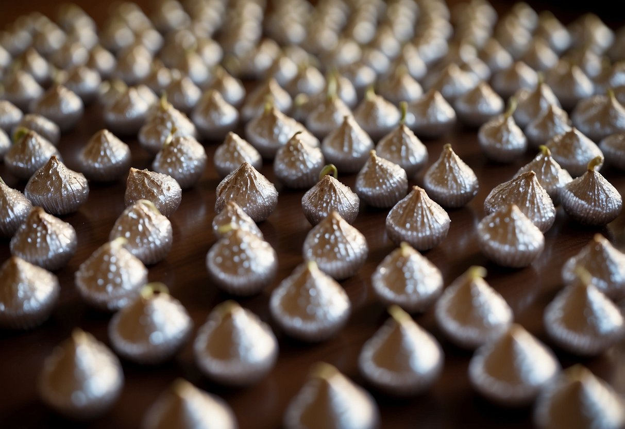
[INFO] d(the brown candy @ (401, 356), the chocolate kiss candy @ (81, 378)): 8.4 centimeters
[INFO] the brown candy @ (401, 356) camera depth: 25.7 centimeters
[INFO] point-to-point distance the spot at pixel (460, 337)–the spot at pixel (469, 299): 1.1 centimeters
[INFO] estimated depth of the spot at pixel (390, 289): 28.3 centimeters
[INFO] viewer distance to the chocolate kiss candy @ (81, 378): 25.3 centimeters
